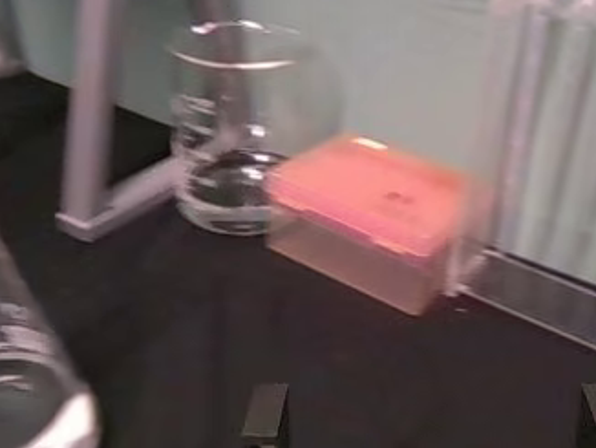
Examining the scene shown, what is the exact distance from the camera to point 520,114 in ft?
1.35

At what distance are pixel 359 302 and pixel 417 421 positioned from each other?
0.09m

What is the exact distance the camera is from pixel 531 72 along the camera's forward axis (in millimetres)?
396

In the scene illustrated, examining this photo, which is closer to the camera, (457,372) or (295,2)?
(457,372)

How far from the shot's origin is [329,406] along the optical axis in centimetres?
35.1

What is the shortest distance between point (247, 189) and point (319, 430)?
17.3 cm

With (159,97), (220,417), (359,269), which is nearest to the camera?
(220,417)

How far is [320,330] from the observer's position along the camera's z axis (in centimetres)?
39.9

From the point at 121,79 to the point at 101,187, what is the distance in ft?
0.67

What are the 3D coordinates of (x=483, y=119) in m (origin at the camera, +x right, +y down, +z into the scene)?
(0.114, -0.064, 0.430)

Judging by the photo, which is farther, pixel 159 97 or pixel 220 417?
pixel 159 97

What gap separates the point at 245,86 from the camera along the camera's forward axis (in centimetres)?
42.4

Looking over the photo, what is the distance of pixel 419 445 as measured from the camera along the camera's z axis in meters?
0.33

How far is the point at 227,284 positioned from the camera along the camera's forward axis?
1.422 feet

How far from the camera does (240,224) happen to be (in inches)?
18.56

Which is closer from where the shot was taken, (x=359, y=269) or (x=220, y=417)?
(x=220, y=417)

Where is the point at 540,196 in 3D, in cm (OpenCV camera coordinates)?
(15.0, -1.7, 43.1)

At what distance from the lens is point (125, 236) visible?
0.48 meters

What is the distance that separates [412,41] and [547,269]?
0.17 metres

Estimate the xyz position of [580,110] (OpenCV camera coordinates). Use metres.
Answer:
(0.161, -0.065, 0.392)

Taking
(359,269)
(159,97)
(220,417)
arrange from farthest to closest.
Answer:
1. (159,97)
2. (359,269)
3. (220,417)

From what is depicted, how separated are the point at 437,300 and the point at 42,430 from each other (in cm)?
21.9

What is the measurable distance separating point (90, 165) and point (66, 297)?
3.19 inches
